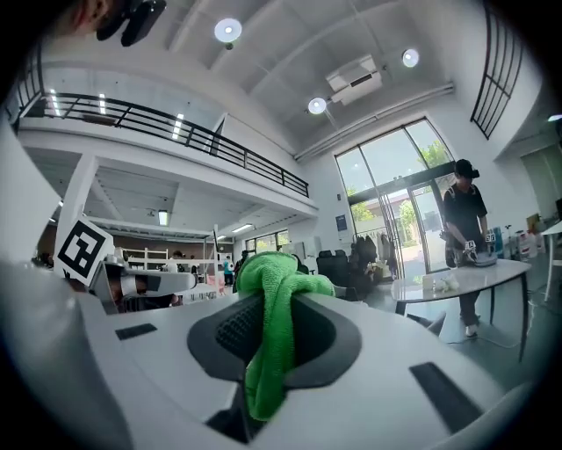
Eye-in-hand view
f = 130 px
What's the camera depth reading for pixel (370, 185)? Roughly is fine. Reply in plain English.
11 ft from the camera.

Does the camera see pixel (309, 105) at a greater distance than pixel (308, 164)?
No.

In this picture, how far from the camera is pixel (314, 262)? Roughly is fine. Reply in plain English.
I'd say 12 ft.

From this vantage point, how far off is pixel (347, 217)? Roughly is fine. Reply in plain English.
Estimated at 12 ft.

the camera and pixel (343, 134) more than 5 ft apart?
Yes.

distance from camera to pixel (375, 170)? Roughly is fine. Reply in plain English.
The camera is 11 ft from pixel (375, 170).

